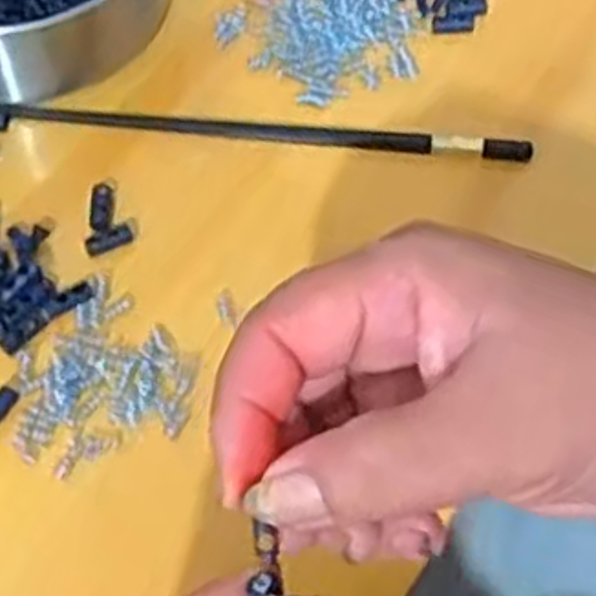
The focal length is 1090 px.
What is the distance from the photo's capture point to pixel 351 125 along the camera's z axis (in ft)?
1.483

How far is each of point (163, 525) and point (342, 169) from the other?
15.5cm

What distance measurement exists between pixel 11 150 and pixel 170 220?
0.241ft

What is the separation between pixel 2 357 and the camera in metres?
0.388

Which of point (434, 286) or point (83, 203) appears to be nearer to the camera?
point (434, 286)

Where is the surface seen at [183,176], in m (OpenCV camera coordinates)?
(-0.046, -0.049, 0.430)

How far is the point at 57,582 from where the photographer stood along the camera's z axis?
1.177 ft

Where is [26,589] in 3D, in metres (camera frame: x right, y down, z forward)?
(-0.087, 0.092, 0.357)

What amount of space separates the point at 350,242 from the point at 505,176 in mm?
70

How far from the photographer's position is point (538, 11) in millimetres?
480

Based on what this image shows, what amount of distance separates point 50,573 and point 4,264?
114mm

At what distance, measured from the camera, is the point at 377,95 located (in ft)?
1.489

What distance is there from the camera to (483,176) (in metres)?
0.434

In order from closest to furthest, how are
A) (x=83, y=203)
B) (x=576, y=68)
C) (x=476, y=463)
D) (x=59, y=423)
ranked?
(x=476, y=463)
(x=59, y=423)
(x=83, y=203)
(x=576, y=68)

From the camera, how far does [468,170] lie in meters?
0.435

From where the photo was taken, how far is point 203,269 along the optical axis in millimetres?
410

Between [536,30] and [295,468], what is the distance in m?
0.297

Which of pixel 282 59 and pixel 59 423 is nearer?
pixel 59 423

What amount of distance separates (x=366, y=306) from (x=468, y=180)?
7.73 inches

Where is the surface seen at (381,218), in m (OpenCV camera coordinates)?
(0.032, -0.031, 0.425)

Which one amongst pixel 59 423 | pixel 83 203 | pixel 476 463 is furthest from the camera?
pixel 83 203

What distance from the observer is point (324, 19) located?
1.542ft

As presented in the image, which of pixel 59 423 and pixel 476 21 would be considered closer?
pixel 59 423
